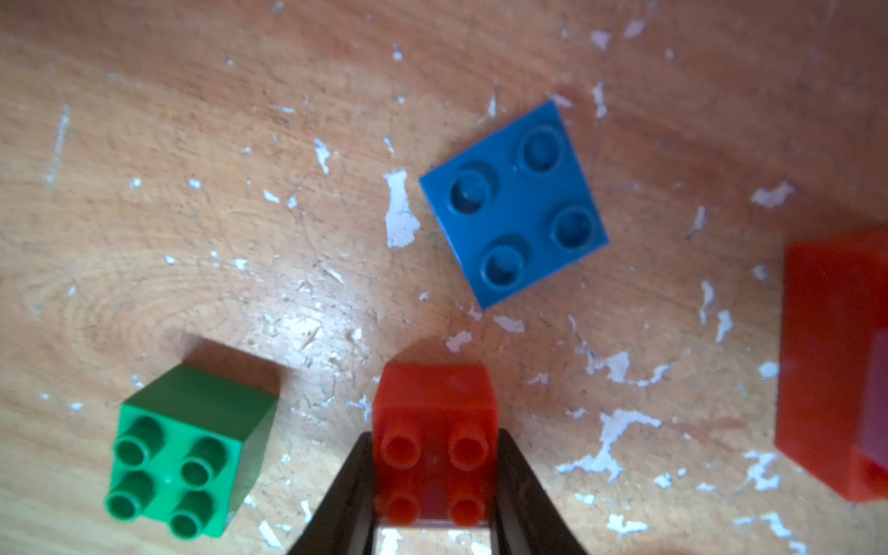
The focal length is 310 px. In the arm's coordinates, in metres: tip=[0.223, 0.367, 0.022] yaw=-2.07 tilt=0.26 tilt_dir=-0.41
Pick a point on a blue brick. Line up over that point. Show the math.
Blue brick: at (514, 206)
Where the gripper would land: (436, 448)
Gap right in the image ≈ 0.016 m
Gap up in the image ≈ 0.068 m
Image right, in the arm's axes = (cos(yaw), sin(yaw)) = (cos(-2.07), sin(-2.07)) = (-0.479, -0.878)
Image up, in the arm's axes = (-sin(yaw), cos(yaw)) = (0.878, -0.479)
Move = gap right · image right + gap up · image up = 0.016 · (-0.479, -0.878) + 0.068 · (0.878, -0.479) = (0.052, -0.047) m
Goal = tip + move = (0.223, 0.367) + (0.052, -0.047) = (0.275, 0.320) m
Distance to move = √(0.052² + (-0.047)²) = 0.070 m
Lined up before moving (within 0.02 m)? 0.070 ≥ 0.02, so no
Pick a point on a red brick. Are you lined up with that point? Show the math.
Red brick: at (433, 408)
Where the gripper would land: (436, 448)
Gap right in the image ≈ -0.001 m
Gap up in the image ≈ 0.023 m
Image right, in the arm's axes = (cos(yaw), sin(yaw)) = (cos(-2.07), sin(-2.07)) = (-0.479, -0.878)
Image up, in the arm's axes = (-sin(yaw), cos(yaw)) = (0.878, -0.479)
Move = gap right · image right + gap up · image up = -0.001 · (-0.479, -0.878) + 0.023 · (0.878, -0.479) = (0.021, -0.010) m
Goal = tip + move = (0.223, 0.367) + (0.021, -0.010) = (0.244, 0.357) m
Distance to move = √(0.021² + (-0.010)²) = 0.023 m
Lined up (within 0.02 m)? 0.023 ≥ 0.02, so no
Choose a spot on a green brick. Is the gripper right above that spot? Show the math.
Green brick: at (192, 447)
Where the gripper would land: (436, 448)
Gap right in the image ≈ -0.063 m
Gap up in the image ≈ 0.011 m
Image right, in the arm's axes = (cos(yaw), sin(yaw)) = (cos(-2.07), sin(-2.07)) = (-0.479, -0.878)
Image up, in the arm's axes = (-sin(yaw), cos(yaw)) = (0.878, -0.479)
Move = gap right · image right + gap up · image up = -0.063 · (-0.479, -0.878) + 0.011 · (0.878, -0.479) = (0.040, 0.050) m
Goal = tip + move = (0.223, 0.367) + (0.040, 0.050) = (0.263, 0.417) m
Distance to move = √(0.040² + 0.050²) = 0.064 m
Lined up (within 0.02 m)? 0.064 ≥ 0.02, so no
